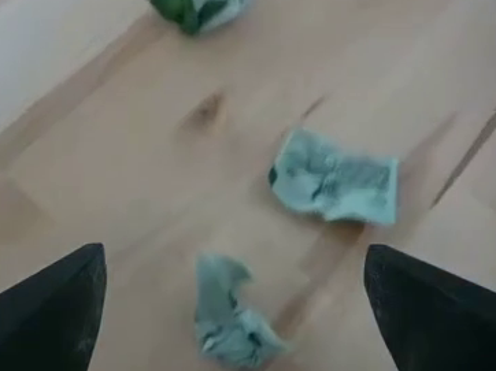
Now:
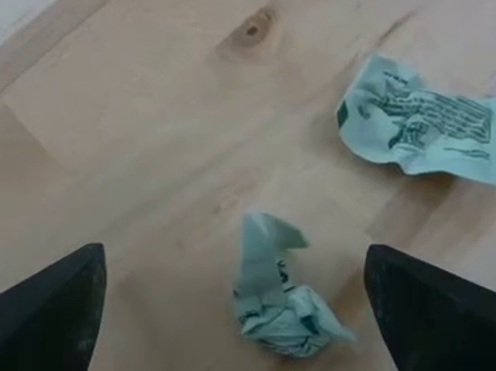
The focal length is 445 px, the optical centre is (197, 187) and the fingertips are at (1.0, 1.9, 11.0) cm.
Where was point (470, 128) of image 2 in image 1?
[373, 181]
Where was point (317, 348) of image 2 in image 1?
[262, 359]
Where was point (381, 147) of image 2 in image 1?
[306, 199]
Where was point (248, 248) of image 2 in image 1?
[205, 282]
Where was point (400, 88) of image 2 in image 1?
[319, 153]
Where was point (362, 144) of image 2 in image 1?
[291, 197]
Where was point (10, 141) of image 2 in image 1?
[12, 206]
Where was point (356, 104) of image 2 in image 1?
[285, 167]
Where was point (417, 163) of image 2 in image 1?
[333, 211]
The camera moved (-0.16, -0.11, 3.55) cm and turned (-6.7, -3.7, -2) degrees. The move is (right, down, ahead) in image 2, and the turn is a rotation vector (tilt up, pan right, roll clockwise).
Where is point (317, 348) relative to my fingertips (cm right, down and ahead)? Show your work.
Same point in image 1: (262, 359)
Lens distortion: small
Without the rotation = (262, 359) rotated by (6.7, 3.7, 2) degrees = (284, 306)
Parallax in y = 306 − 348 = -42 px
Pixels from centre = 306 − 187 = 119 px
Depth = (focal length × move down − pixels from centre × move ahead) / parallax = (445 × (-0.11) − 119 × 3.55) / (-42) = (-48.95 − 422.45) / (-42) = -471.4 / (-42) = 11.2 cm
Right of the camera = (x − centre x) × depth / focal length = (317 − 197) × 11.2 / 445 = 3.0 cm
Down from the camera = (y − centre y) × depth / focal length = (348 − 187) × 11.2 / 445 = 4.1 cm
Offset = (right, down, depth) − fingertips = (3.0, 4.1, 11.2) − (1.0, 1.9, 11.0) = (2.0, 2.2, 0.2) cm
Would closing now pinch that exact spot? no
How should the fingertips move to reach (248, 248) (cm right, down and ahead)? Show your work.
Same point in image 1: (205, 282)
Lens distortion: small
Without the rotation = (205, 282) rotated by (6.7, 3.7, 2) degrees = (231, 230)
Parallax in y = 230 − 248 = -18 px
Pixels from centre = 230 − 187 = 43 px
Depth = (focal length × move down − pixels from centre × move ahead) / parallax = (445 × (-0.11) − 43 × 3.55) / (-18) = (-48.95 − 152.65) / (-18) = -201.6 / (-18) = 11.2 cm
Right of the camera = (x − centre x) × depth / focal length = (248 − 197) × 11.2 / 445 = 1.3 cm
Down from the camera = (y − centre y) × depth / focal length = (248 − 187) × 11.2 / 445 = 1.5 cm
Offset = (right, down, depth) − fingertips = (1.3, 1.5, 11.2) − (1.0, 1.9, 11.0) = (0.3, -0.4, 0.2) cm
Would closing now pinch that exact spot? yes
